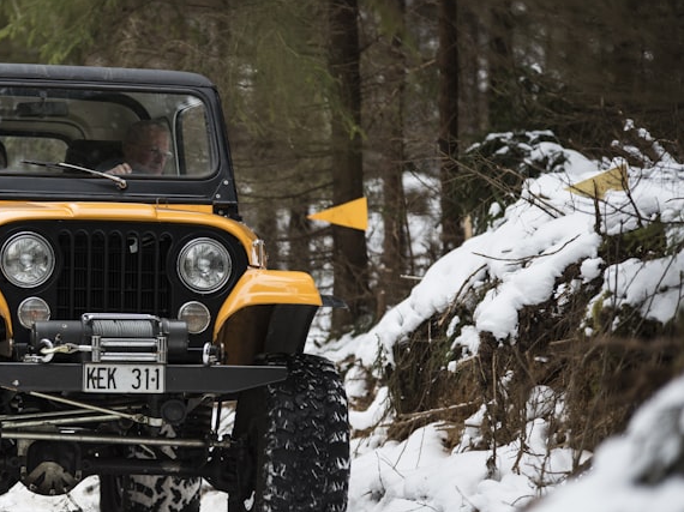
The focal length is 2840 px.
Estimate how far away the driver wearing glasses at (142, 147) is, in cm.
1301.6
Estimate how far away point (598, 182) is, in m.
13.602
